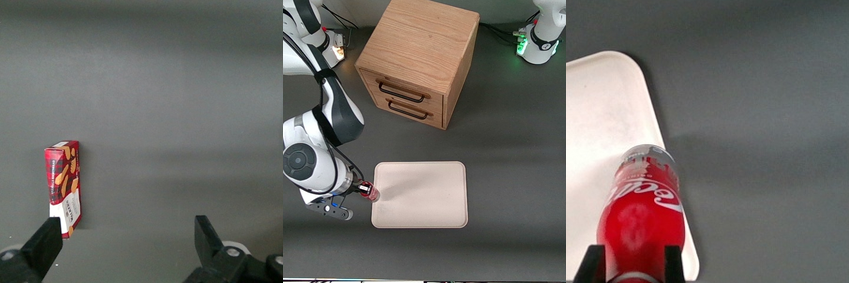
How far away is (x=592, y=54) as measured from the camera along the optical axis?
0.341 meters

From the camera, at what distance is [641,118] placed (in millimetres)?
360

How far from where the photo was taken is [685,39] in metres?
0.354

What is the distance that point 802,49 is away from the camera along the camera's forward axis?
0.372 metres

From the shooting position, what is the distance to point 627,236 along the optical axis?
0.175 meters

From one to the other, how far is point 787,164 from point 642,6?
0.711 ft

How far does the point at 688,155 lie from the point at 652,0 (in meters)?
0.158

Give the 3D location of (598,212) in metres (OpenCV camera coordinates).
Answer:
(-0.116, 0.075, 0.370)

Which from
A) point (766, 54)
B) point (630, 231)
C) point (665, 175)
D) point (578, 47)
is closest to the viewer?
point (630, 231)

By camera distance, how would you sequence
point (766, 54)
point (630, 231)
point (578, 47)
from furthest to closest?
point (766, 54), point (578, 47), point (630, 231)

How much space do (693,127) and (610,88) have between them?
9.2 cm

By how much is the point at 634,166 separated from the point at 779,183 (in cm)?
19.0

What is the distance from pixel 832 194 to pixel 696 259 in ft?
0.522

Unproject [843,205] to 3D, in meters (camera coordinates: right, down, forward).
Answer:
(0.142, 0.068, 0.407)

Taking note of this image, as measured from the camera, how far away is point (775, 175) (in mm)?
391

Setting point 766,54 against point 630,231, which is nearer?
point 630,231

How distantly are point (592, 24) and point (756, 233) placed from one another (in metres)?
0.274

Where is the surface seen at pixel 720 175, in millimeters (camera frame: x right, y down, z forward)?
(12, 36, 383)

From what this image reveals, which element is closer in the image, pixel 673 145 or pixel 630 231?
pixel 630 231

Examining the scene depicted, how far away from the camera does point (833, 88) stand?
383 mm

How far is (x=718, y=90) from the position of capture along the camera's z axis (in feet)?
1.205

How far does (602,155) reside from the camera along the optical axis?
0.361m
